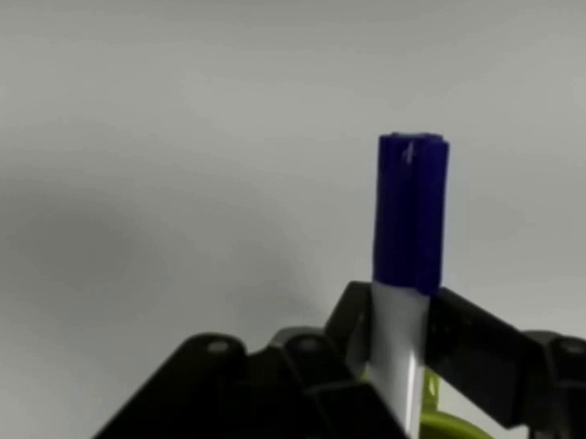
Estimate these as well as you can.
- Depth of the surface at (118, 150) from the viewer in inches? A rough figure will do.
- About 12 in.
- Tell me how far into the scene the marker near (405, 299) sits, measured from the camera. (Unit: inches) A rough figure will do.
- About 6 in.
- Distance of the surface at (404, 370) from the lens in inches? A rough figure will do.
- About 6 in.
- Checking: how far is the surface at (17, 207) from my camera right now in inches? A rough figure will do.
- About 11 in.
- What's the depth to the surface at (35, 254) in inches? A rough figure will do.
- About 11 in.
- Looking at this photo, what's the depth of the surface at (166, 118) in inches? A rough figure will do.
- About 12 in.
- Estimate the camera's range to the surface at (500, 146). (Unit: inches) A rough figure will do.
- About 12 in.
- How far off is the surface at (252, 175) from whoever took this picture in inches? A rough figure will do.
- About 11 in.
